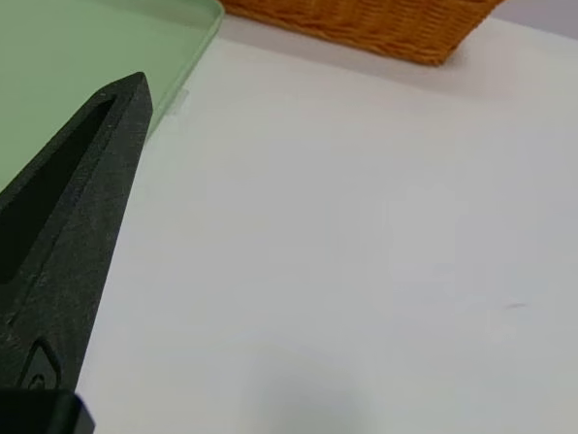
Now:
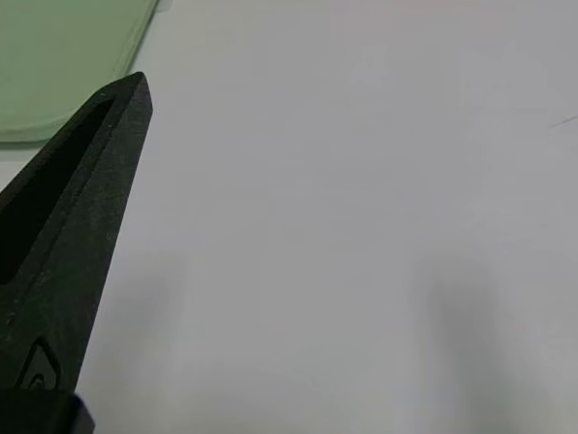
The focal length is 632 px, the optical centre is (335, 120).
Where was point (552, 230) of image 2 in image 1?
[488, 405]
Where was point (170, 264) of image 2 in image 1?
[140, 360]
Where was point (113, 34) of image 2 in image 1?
hidden
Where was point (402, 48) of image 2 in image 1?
[381, 203]
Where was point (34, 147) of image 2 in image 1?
hidden
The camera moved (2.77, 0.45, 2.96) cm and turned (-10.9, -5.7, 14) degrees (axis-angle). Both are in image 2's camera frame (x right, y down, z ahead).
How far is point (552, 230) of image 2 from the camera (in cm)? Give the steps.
In image 1: (488, 405)
Lens distortion: small
With the camera's turn undone = (488, 405) rotated by (10.9, 5.7, -14) degrees = (594, 228)
Shift in x = 594 − 552 = 42 px
Pixels from centre = 594 − 335 = 259 px
Depth = (focal length × move right − pixels from centre × move ahead) / shift = (632 × 2.77 − 259 × 2.96) / 42 = (1750.64 − 766.64) / 42 = 984 / 42 = 23.4 cm
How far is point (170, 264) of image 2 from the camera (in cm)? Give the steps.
In image 1: (140, 360)
Lens distortion: small
With the camera's turn undone = (140, 360) rotated by (10.9, 5.7, -14) degrees = (260, 257)
Shift in x = 260 − 170 = 90 px
Pixels from centre = 260 − 335 = -75 px
Depth = (focal length × move right − pixels from centre × move ahead) / shift = (632 × 2.77 − (-75) × 2.96) / 90 = (1750.64 − (-222)) / 90 = 1972.64 / 90 = 21.9 cm
